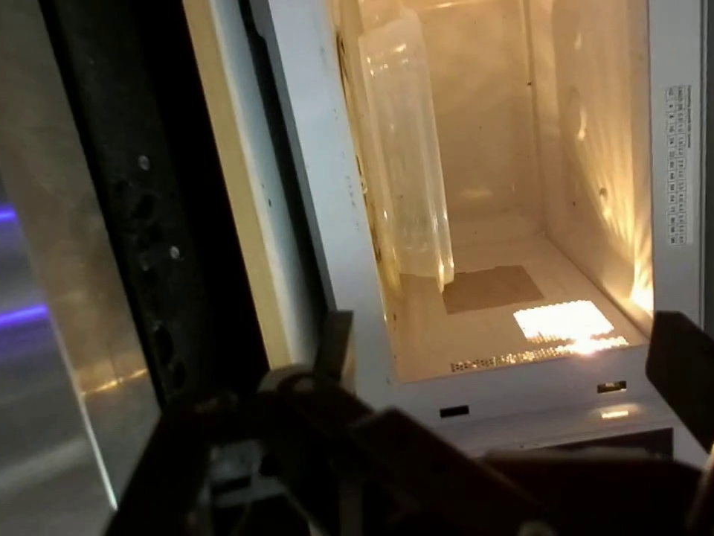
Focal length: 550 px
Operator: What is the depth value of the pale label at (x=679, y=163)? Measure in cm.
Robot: That's 37.5 centimeters.
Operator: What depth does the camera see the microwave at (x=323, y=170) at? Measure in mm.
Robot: Looks like 400 millimeters.
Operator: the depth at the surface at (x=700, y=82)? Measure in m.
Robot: Somewhere near 0.354 meters.
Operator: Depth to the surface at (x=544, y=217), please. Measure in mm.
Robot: Estimated at 715 millimeters.
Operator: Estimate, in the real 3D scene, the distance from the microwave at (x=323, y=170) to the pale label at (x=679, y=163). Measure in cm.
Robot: approx 25.5 centimeters
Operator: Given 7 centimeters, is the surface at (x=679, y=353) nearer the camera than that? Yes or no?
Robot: no
